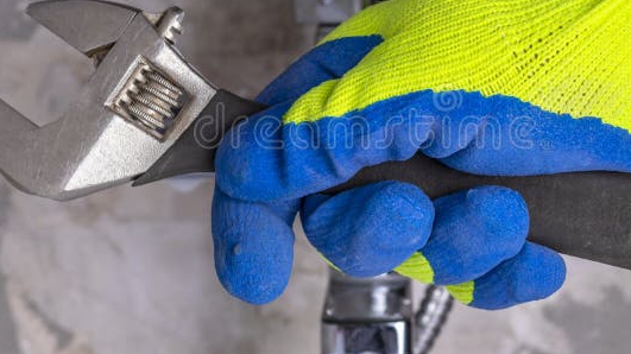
### Find the distance between the spot at pixel (567, 6) and the camera. Use m. Reply in plain English.
I'd say 0.419 m.

### depth from camera for the adjustable wrench
Use m. Reply in plain English.
About 0.433 m.

### what is distance of the black wrench handle to the camera
Use m. Reply in plain English.
The depth is 0.415 m.

### From where this photo was taken, how far away is the spot at pixel (295, 214)? Use m. Reply in plain English.
I'd estimate 0.441 m.

### Under 0.3 m from the camera, the work glove seen at (492, 112)? Write 1 for yes and 0 for no.
0

### What depth would a depth sensor at the camera report for the wrench head seen at (101, 108)? Use m. Reply in plain English.
Around 0.423 m.

### camera to the spot at pixel (531, 259) distance pls
Use m. Reply in plain English.
About 0.428 m from the camera.

### Estimate the true distance between the wrench head seen at (101, 108) and the black wrench handle seen at (553, 209). Use m. Reply in plain English.
roughly 0.147 m

